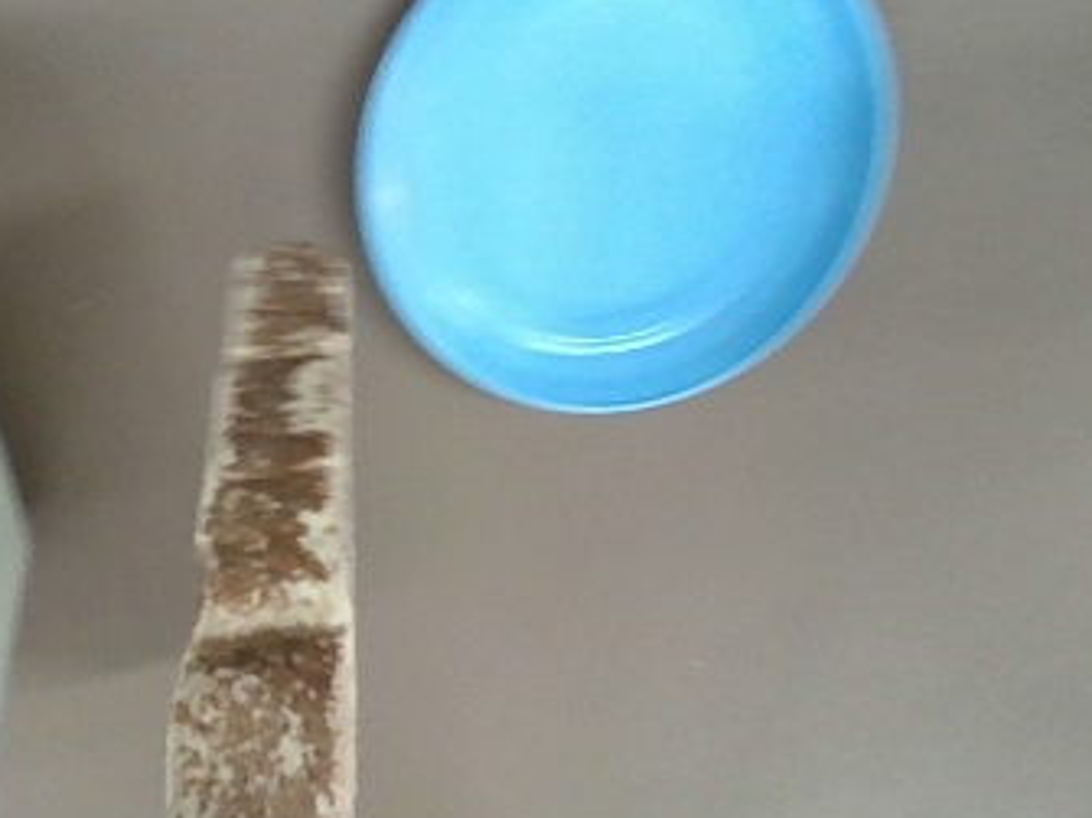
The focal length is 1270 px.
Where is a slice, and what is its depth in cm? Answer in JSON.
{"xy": [272, 578], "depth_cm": 14.2}
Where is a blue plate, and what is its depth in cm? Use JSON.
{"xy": [627, 138], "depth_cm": 47.6}
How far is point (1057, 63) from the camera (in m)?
0.492
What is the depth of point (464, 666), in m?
0.584
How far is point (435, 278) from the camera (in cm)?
48.3
